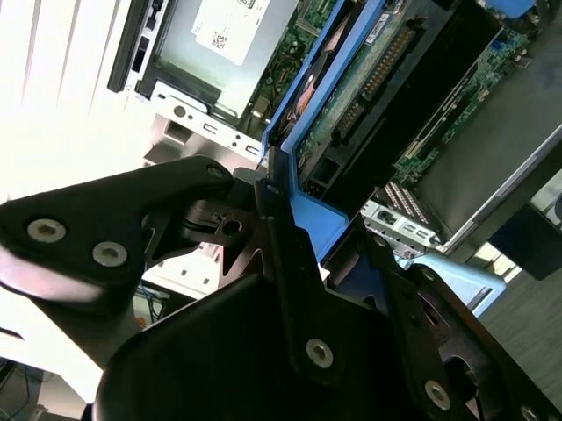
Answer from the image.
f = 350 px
Along the viewing direction, how far away is the point at column 554, row 229? Measure in cm.
52.0 cm
Now find how far the point at column 69, row 253 is from the point at column 554, row 229. Measure in cm.
64.4 cm
Work out how far the point at column 336, row 295 is from the camera's viewpoint. Measure in cm.
9.1 cm
